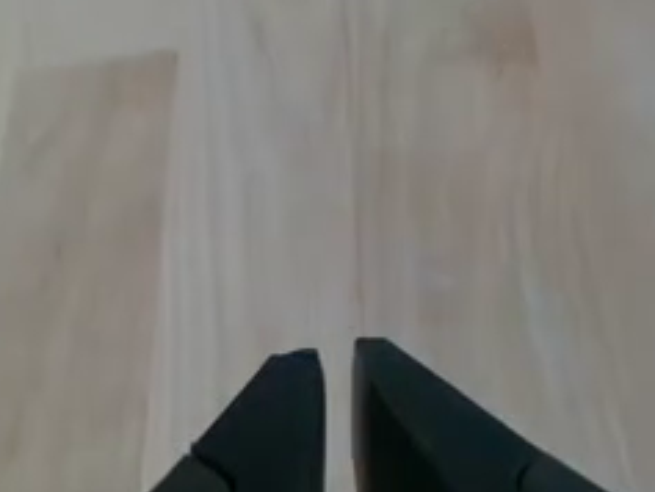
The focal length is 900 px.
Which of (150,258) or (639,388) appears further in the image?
(150,258)

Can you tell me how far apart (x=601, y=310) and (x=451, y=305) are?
0.095ft

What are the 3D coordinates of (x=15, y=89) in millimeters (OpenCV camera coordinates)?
(-88, -44, 245)

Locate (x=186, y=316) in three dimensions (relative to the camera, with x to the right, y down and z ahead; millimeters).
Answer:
(-32, 16, 197)

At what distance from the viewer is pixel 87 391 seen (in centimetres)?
19.2

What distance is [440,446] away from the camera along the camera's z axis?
0.258ft

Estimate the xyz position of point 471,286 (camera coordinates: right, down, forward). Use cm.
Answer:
(2.9, 0.8, 19.0)

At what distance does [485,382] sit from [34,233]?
114mm

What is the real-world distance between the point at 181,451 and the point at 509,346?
0.226ft

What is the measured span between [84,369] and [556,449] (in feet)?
0.324

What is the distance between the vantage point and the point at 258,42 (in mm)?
238

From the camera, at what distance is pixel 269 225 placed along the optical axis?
0.677ft

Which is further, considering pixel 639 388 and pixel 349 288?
pixel 349 288

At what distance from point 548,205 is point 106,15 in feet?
0.457

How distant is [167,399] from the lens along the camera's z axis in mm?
188

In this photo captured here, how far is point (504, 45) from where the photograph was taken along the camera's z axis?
0.223m

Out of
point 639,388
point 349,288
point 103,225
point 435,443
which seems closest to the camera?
point 435,443

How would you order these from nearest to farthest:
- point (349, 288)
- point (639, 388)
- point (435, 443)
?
point (435, 443)
point (639, 388)
point (349, 288)

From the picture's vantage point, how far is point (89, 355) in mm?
196

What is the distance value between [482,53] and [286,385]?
15.1cm

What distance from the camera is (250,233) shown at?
8.12 inches

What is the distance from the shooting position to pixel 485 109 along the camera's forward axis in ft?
0.700

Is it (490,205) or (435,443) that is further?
(490,205)
